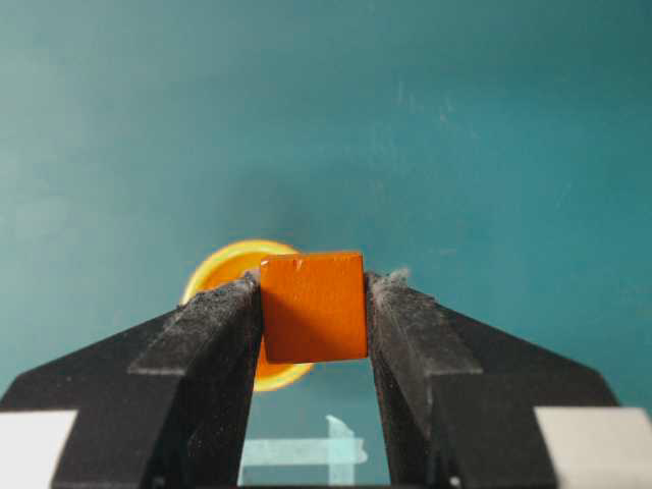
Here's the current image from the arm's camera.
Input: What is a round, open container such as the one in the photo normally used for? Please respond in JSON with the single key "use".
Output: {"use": "holding food, liquids or small items"}
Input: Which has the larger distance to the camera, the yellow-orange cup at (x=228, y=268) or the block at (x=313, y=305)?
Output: The yellow-orange cup
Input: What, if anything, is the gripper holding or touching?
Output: An orange block.
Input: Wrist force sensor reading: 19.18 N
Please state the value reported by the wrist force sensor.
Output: The wrist force sensor reports 19.18 N.
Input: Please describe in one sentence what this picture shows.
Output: A gripper with two dark fingers holds an orange block above a teal surface, partly covering a round yellow-orange container, with pale strips visible nearby.
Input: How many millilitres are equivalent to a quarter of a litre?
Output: A quarter of a litre is equivalent to 250 millilitres.
